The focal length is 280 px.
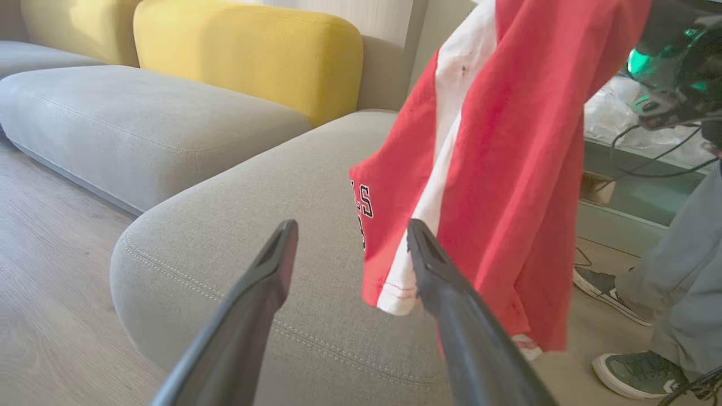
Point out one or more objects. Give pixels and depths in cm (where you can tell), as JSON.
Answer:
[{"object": "yellow backrest", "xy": [254, 51], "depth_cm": 104.5}, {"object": "garment", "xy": [507, 170]}, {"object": "seat", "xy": [254, 225], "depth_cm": 39.9}]

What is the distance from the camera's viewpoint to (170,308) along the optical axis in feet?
1.121

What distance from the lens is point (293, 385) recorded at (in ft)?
0.968

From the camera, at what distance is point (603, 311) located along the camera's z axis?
824 millimetres

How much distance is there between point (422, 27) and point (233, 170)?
44.21 inches

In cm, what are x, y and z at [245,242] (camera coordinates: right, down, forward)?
(-15.4, 6.5, 37.5)

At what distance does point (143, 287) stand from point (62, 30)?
79.22 inches

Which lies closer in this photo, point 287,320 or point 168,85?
point 287,320

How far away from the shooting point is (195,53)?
3.761 feet

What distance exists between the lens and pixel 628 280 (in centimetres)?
76.8

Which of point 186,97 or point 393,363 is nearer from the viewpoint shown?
point 393,363

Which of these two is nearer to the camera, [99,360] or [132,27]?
[99,360]

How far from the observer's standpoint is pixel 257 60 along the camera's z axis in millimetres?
1051

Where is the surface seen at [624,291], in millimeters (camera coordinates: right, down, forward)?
(790, 287, 783)

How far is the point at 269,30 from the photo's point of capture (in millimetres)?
1007

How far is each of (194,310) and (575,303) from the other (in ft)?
3.408

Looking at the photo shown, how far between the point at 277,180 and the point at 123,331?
19.46 inches

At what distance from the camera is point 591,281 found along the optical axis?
0.888 m
